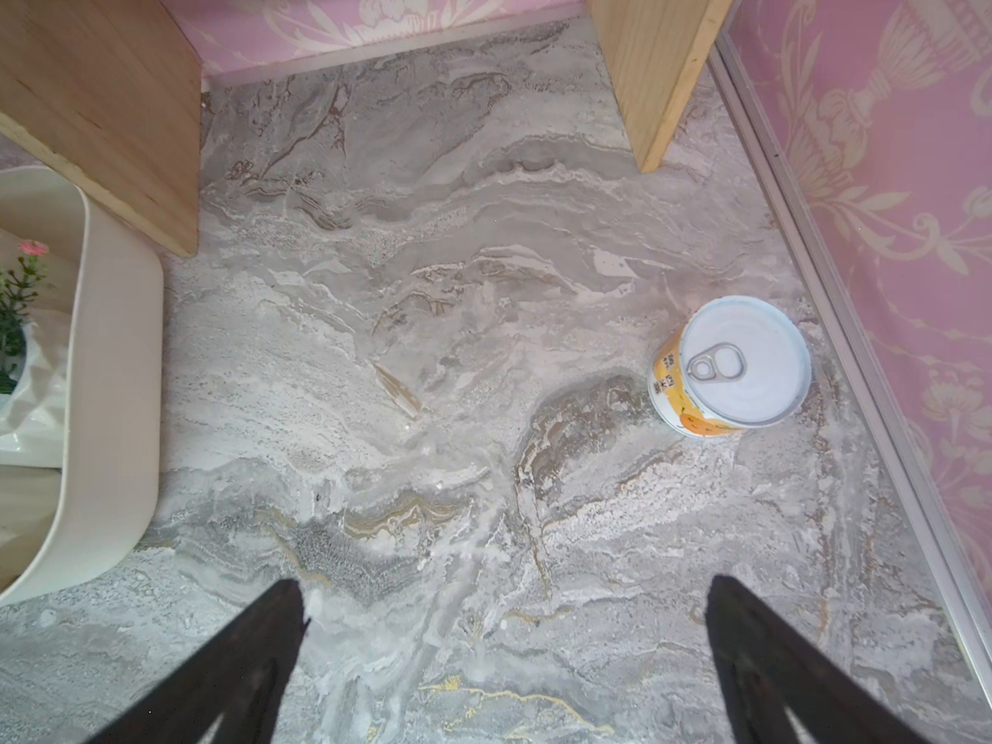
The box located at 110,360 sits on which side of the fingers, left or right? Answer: left
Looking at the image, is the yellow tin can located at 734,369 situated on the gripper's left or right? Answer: right
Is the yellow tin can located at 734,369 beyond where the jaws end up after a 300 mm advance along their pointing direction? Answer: nope
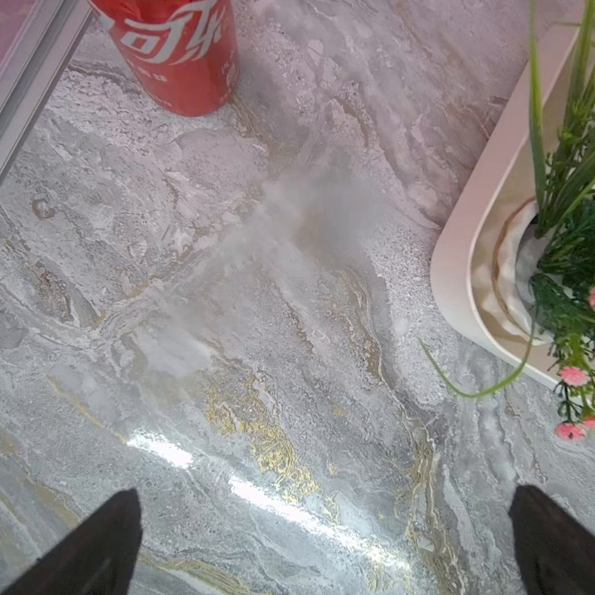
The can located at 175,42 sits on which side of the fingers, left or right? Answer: left
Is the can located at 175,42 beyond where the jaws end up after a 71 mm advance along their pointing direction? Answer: yep
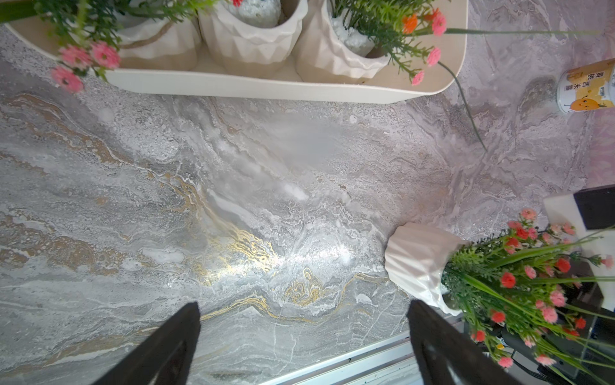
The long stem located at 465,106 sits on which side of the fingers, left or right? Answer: right
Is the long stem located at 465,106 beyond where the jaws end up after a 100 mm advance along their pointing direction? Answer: yep
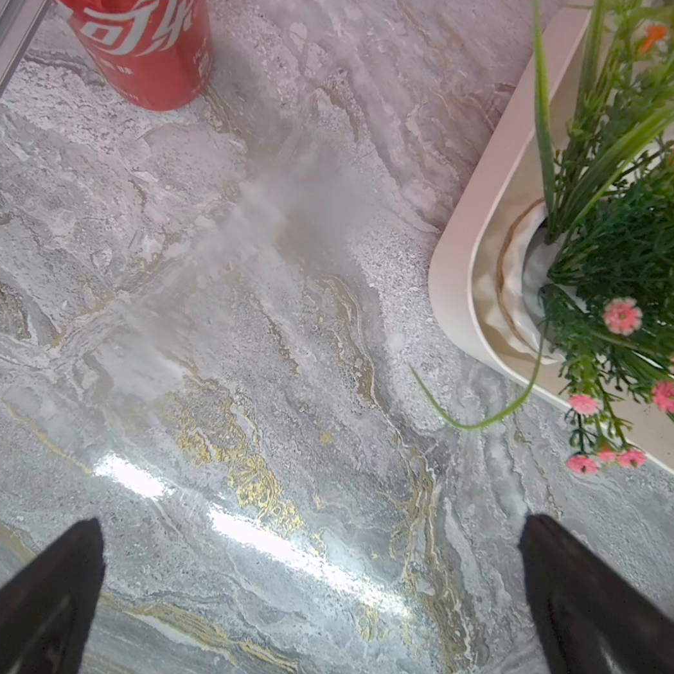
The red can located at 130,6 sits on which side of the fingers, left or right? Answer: left
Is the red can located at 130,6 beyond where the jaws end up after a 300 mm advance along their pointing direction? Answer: nope
